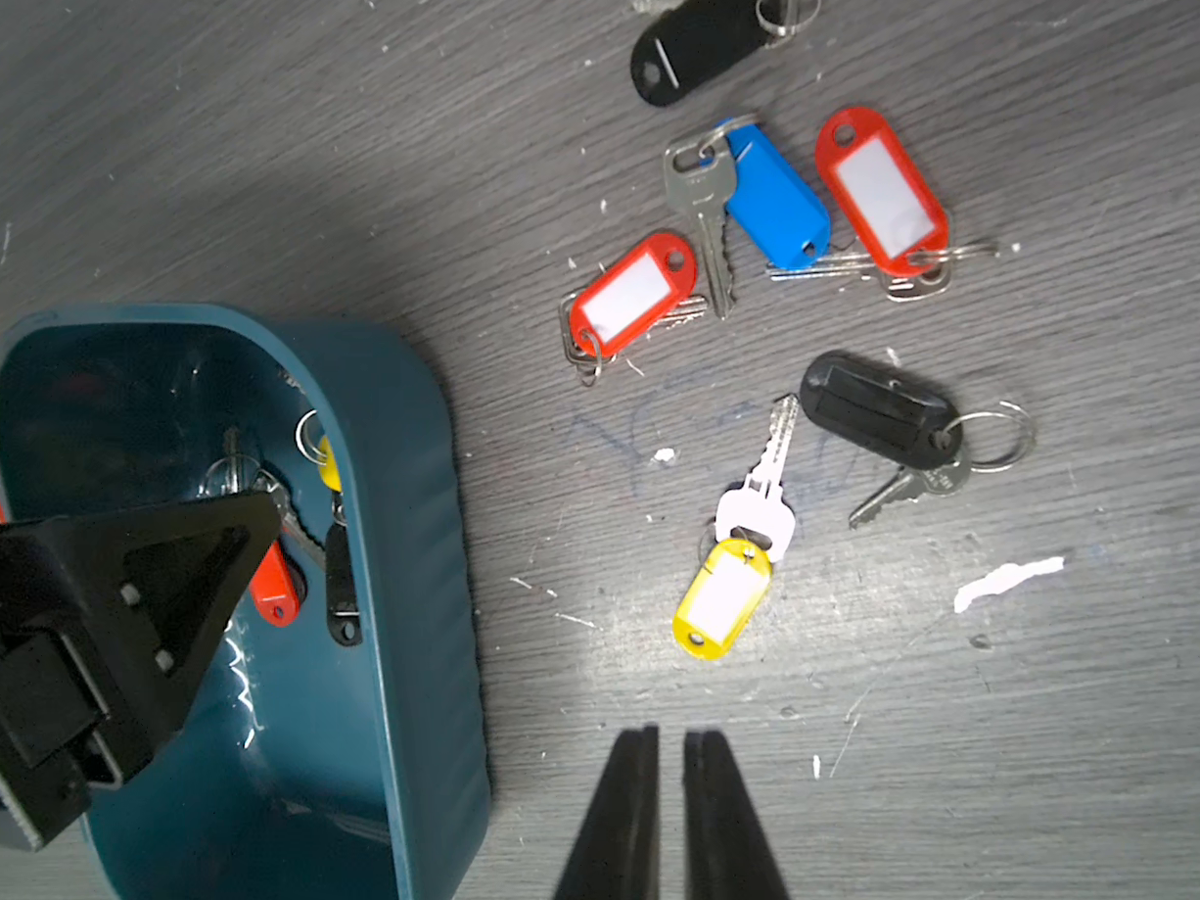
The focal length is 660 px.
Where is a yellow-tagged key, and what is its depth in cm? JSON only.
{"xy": [727, 591], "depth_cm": 22.6}
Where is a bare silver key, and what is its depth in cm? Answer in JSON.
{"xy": [753, 513], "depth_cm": 22.2}
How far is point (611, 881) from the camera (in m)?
0.07
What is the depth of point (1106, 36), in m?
0.17
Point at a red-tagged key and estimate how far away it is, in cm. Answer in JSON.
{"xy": [864, 166], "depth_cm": 18.9}
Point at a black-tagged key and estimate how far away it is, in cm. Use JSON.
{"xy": [864, 402], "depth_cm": 20.1}
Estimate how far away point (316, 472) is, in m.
0.28
